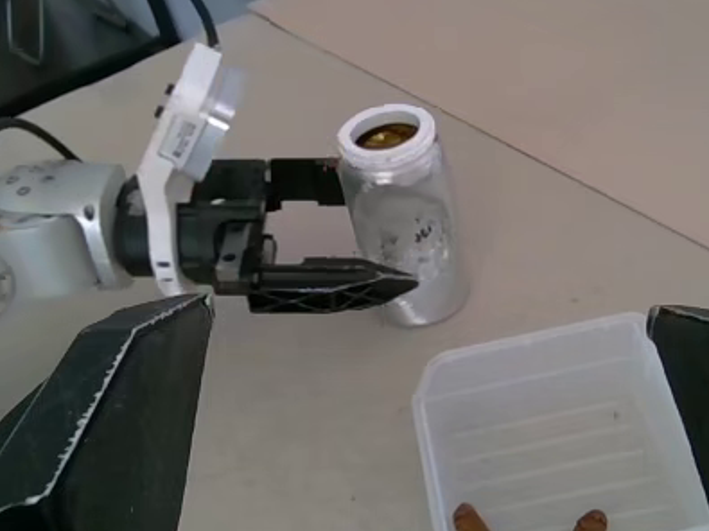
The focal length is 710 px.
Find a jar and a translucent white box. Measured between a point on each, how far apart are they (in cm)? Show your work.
Jar: pixel (393, 169), depth ≈ 32.9 cm
Translucent white box: pixel (550, 426), depth ≈ 31.9 cm
Offset in the image plane ≈ 13.6 cm
Depth offset = 32.9 - 31.9 = 1.0 cm
Distance = √(offset in the image plane² + depth offset²) = √(13.6² + 1.0²) = 13.6 cm
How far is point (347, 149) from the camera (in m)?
0.337
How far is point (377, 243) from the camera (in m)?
0.358
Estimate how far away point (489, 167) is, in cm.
47.6
